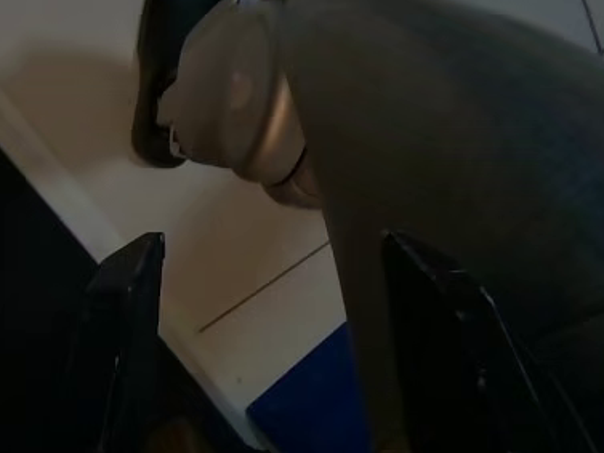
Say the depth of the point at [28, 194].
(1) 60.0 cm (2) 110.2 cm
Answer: 1
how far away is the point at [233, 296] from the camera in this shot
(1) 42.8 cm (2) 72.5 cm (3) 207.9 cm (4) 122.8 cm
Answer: 2
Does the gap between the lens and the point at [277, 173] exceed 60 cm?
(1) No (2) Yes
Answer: 1
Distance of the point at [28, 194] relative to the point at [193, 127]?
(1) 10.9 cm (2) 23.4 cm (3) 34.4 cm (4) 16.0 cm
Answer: 3
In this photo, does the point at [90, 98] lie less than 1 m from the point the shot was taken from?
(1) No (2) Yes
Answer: 2
